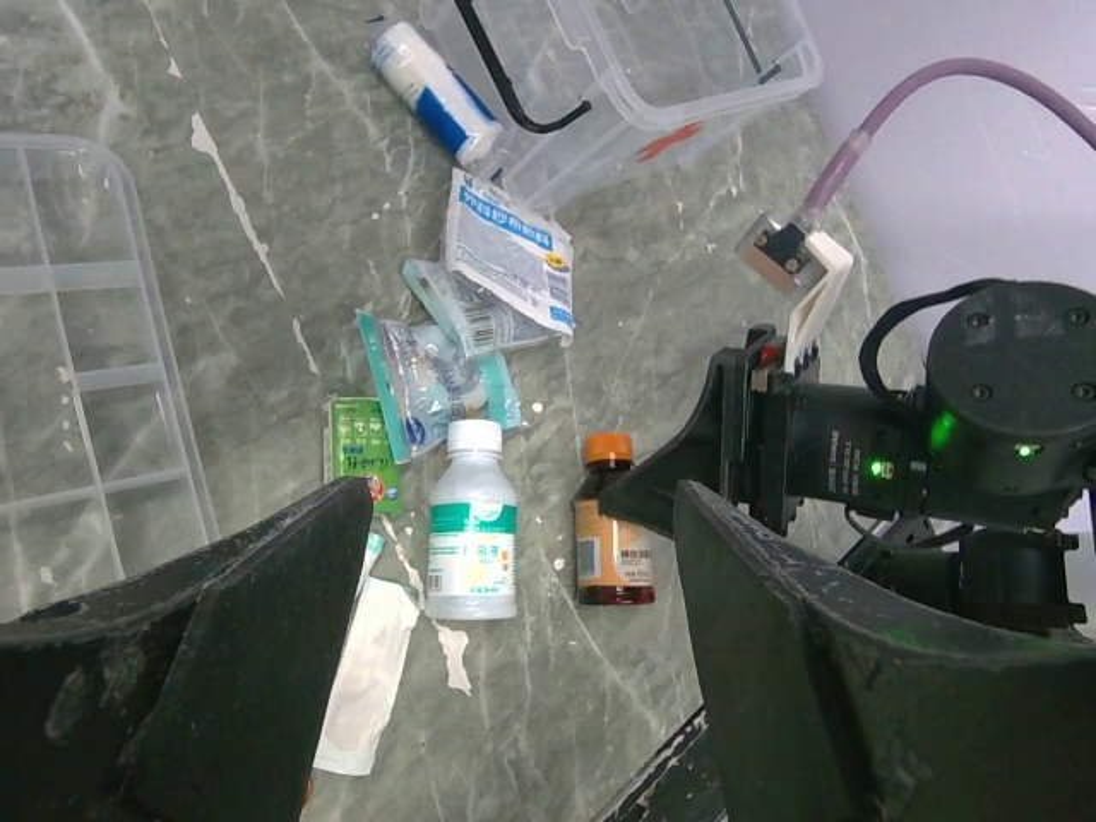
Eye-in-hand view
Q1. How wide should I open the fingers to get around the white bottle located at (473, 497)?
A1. A grasp on the white bottle located at (473, 497) requires a jaw opening of about 4.3 centimetres.

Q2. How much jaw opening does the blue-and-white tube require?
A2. The blue-and-white tube is roughly 3.0 centimetres across.

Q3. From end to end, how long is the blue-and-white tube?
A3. The estimated length of the blue-and-white tube is 8.7 centimetres.

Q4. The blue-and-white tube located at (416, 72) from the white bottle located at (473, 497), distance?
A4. The actual distance between the blue-and-white tube located at (416, 72) and the white bottle located at (473, 497) is close to 24.6 centimetres.

